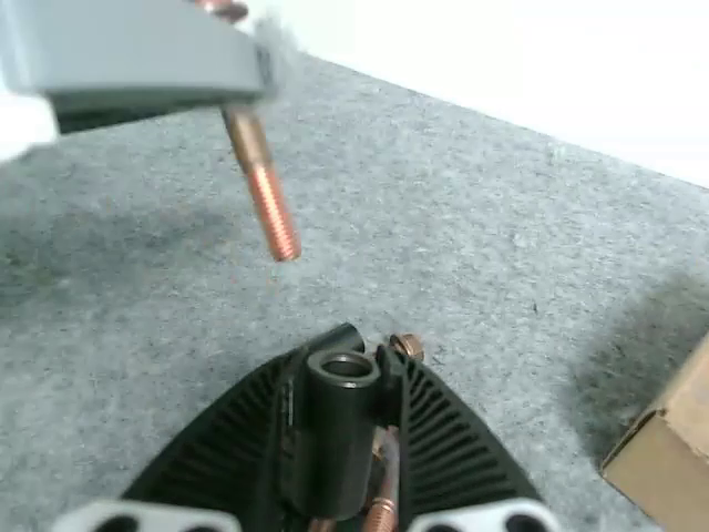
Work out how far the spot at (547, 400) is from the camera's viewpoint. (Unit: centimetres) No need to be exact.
The depth is 23 centimetres.
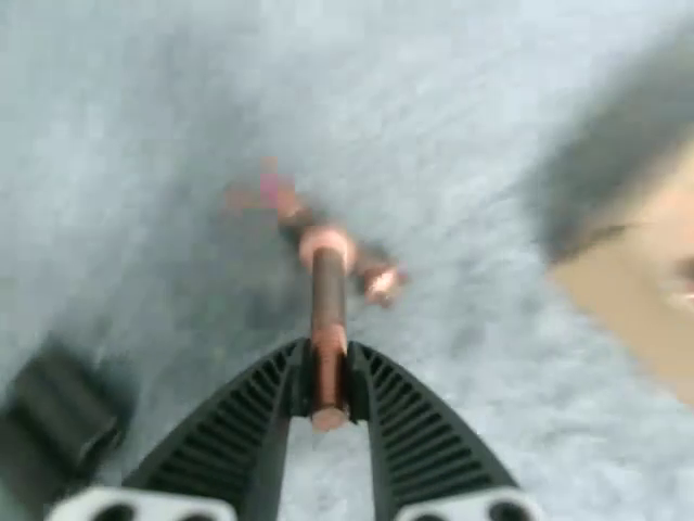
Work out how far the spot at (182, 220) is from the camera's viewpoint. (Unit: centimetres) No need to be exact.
The depth is 18 centimetres.
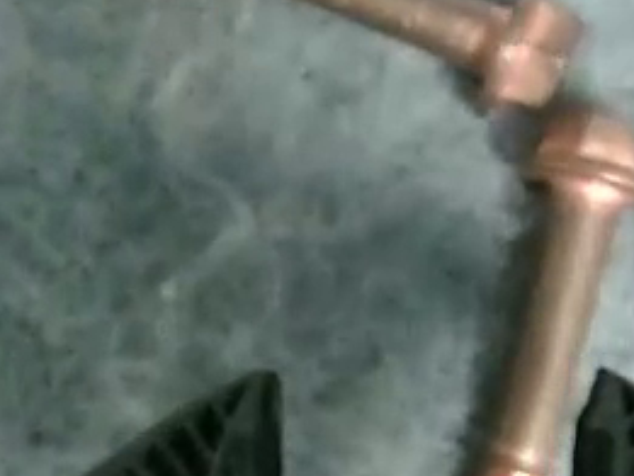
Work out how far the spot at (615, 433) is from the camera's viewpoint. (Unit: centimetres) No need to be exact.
The depth is 11 centimetres.
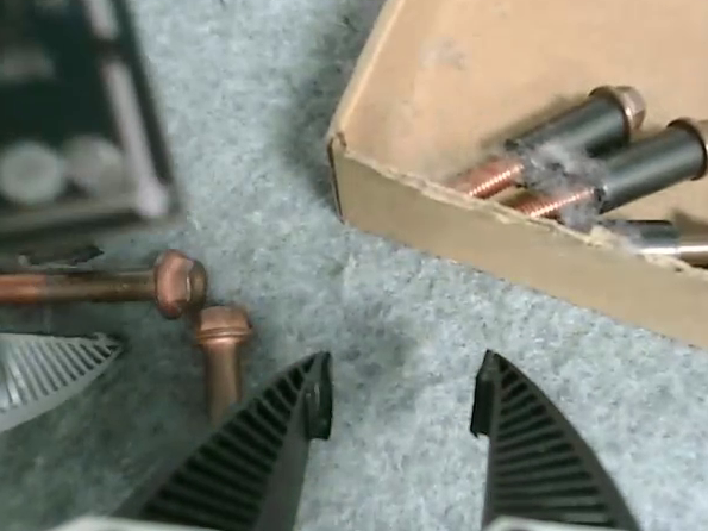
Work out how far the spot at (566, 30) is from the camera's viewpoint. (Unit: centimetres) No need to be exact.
The depth is 20 centimetres.
